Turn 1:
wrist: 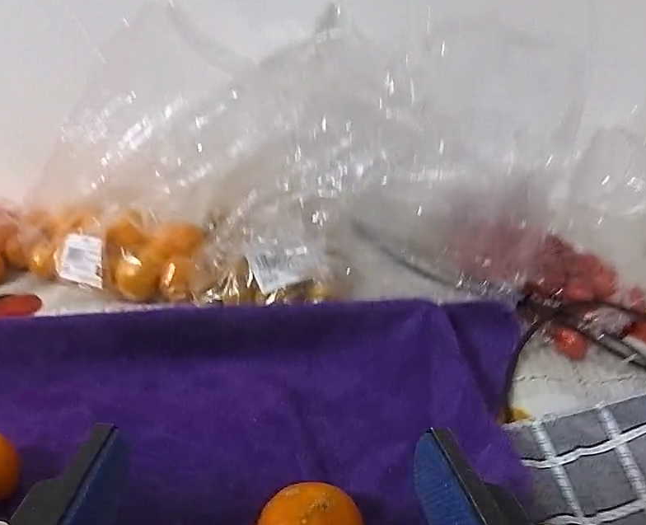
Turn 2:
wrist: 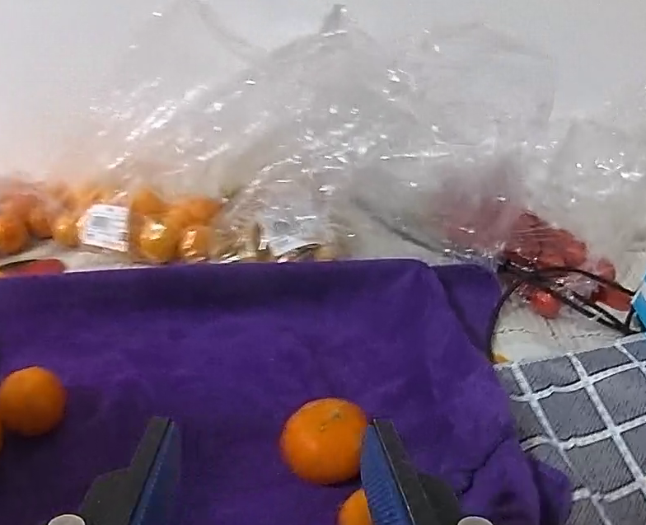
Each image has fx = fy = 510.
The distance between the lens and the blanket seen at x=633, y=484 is 21.6 centimeters.
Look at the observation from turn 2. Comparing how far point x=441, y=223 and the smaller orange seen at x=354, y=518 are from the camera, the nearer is the smaller orange seen at x=354, y=518.
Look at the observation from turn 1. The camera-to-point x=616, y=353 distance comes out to 28.6 centimeters.
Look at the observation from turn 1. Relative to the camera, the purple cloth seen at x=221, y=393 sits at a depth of 27.3 centimeters.
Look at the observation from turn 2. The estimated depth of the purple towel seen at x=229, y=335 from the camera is 32.1 centimeters.
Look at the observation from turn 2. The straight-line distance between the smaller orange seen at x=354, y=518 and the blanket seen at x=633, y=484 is 15.8 centimeters.
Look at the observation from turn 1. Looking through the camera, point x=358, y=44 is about 38.0 centimeters away.
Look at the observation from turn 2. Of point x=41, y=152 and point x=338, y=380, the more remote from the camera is point x=41, y=152.
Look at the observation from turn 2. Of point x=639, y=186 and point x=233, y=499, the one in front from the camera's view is point x=233, y=499.
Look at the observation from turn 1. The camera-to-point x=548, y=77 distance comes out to 39.0 centimeters.
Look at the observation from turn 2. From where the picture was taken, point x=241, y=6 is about 41.6 centimeters away.
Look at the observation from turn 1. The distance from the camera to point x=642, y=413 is 23.6 centimeters.
